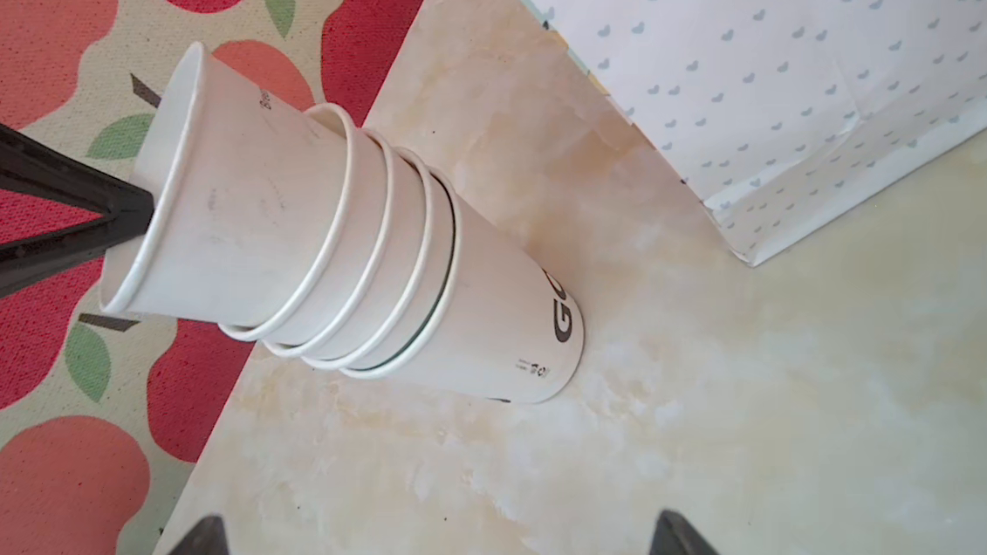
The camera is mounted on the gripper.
In end-effector terms, how much left/right and up/down until the tool tip points at the white paper cup at (238, 167), in cm? About 5.8 cm to the left and 2.3 cm up.
What is the projected distance from the fingertips to the white paper cup at (238, 167) along the approach direction, in cm? About 9.9 cm along the axis.
